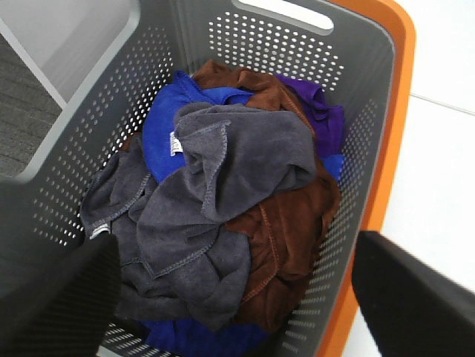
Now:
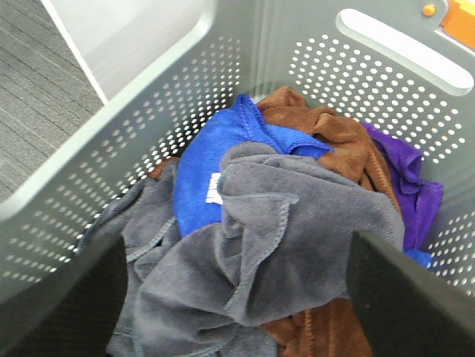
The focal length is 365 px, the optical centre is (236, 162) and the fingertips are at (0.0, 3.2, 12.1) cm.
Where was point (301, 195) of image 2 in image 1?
[236, 126]
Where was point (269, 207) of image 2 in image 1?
[213, 134]
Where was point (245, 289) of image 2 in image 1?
[211, 193]
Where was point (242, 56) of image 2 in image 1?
[170, 42]
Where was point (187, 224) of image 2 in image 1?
[160, 174]
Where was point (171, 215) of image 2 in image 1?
[146, 172]
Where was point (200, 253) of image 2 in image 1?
[176, 190]
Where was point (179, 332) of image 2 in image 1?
[174, 243]
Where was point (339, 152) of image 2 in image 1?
[260, 96]
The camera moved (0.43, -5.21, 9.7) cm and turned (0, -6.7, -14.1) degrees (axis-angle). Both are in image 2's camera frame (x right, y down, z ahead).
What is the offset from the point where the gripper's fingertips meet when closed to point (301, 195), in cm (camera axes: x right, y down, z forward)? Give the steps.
Match in image 1: (236, 126)
Lens distortion: small
Without the rotation = (236, 126) rotated by (0, 6.7, 14.1) degrees = (287, 132)
Disparity in y = 132 − 195 = -63 px
Pixels from centre = 132 − 162 = -30 px
Depth = (focal length × move down − pixels from centre × move ahead) / disparity = (365 × (-5.21) − (-30) × 9.7) / (-63) = (-1901.65 − (-291)) / (-63) = -1610.65 / (-63) = 25.6 cm
Right of the camera = (x − centre x) × depth / focal length = (301 − 236) × 25.6 / 365 = 4.6 cm
Down from the camera = (y − centre y) × depth / focal length = (195 − 162) × 25.6 / 365 = 2.3 cm
Offset = (right, down, depth) − fingertips = (4.6, 2.3, 25.6) − (0.0, 3.2, 12.1) = (4.6, -0.9, 13.5) cm
Between the fingers? no
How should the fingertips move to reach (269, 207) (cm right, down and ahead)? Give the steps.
Match in image 1: (213, 134)
Lens distortion: small
Without the rotation = (213, 134) rotated by (0, 6.7, 14.1) degrees = (263, 134)
Disparity in y = 134 − 207 = -73 px
Pixels from centre = 134 − 162 = -28 px
Depth = (focal length × move down − pixels from centre × move ahead) / disparity = (365 × (-5.21) − (-28) × 9.7) / (-73) = (-1901.65 − (-271.6)) / (-73) = -1630.05 / (-73) = 22.3 cm
Right of the camera = (x − centre x) × depth / focal length = (269 − 236) × 22.3 / 365 = 2.0 cm
Down from the camera = (y − centre y) × depth / focal length = (207 − 162) × 22.3 / 365 = 2.7 cm
Offset = (right, down, depth) − fingertips = (2.0, 2.7, 22.3) − (0.0, 3.2, 12.1) = (2.0, -0.5, 10.2) cm
Between the fingers? no
